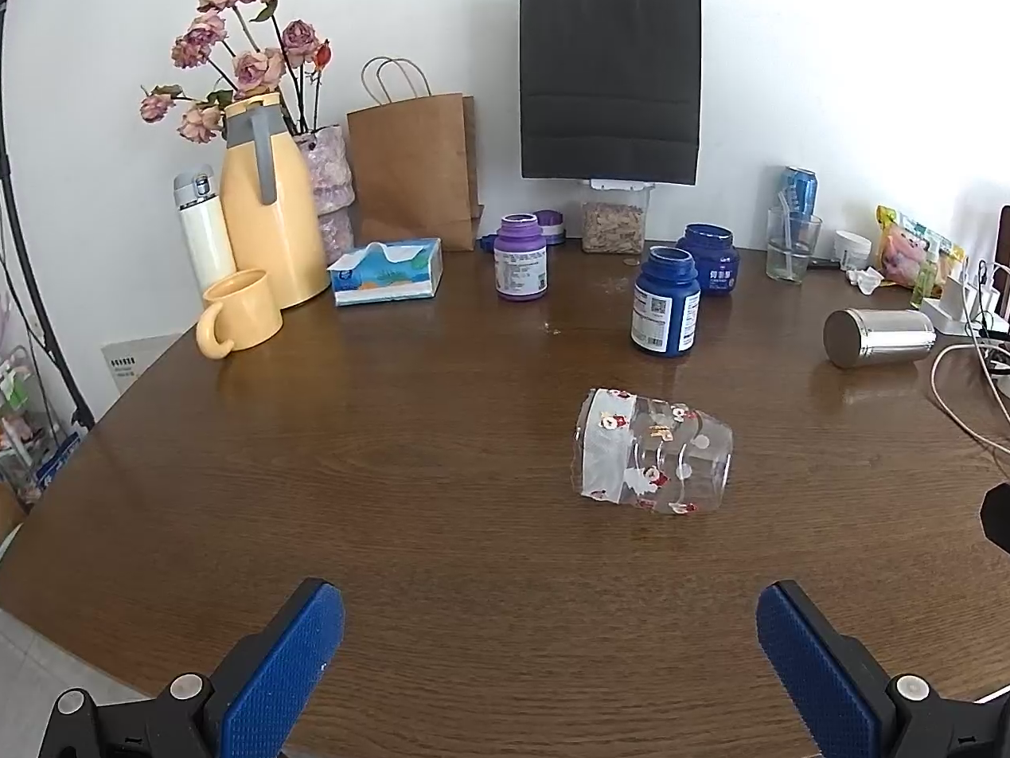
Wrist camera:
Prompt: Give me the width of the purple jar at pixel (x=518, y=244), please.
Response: About 6.1 cm.

